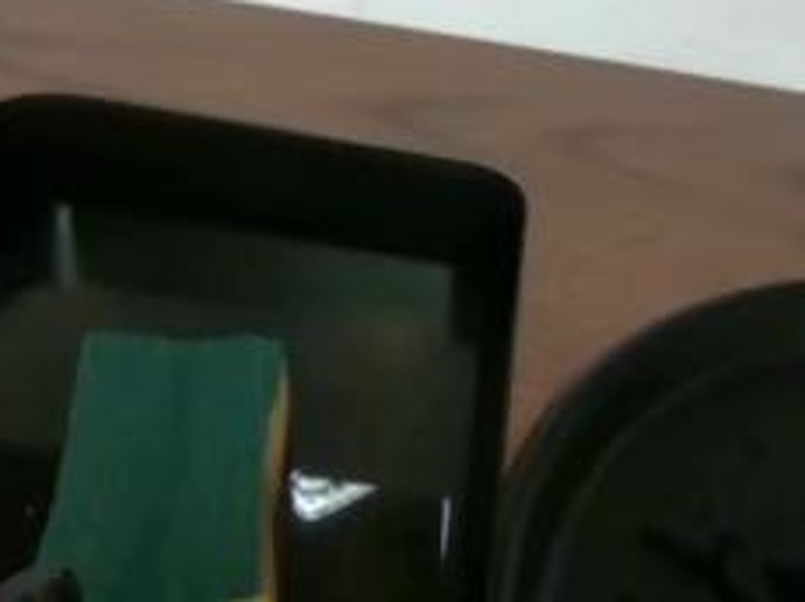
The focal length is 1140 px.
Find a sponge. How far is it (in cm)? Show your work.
Pixel: (169, 484)
Opposite edges: (55, 501), (276, 508)
Size in the image = sqrt((276 - 55)**2 + (508 - 501)**2) = 221 px
Actual size ~ 5.1 cm
Distance = focal length * actual size / size in the image = 1140 * 5.1 / 221 = 26.3 cm
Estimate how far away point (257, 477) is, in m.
0.286
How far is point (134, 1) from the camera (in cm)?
58.0
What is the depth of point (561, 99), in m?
0.569
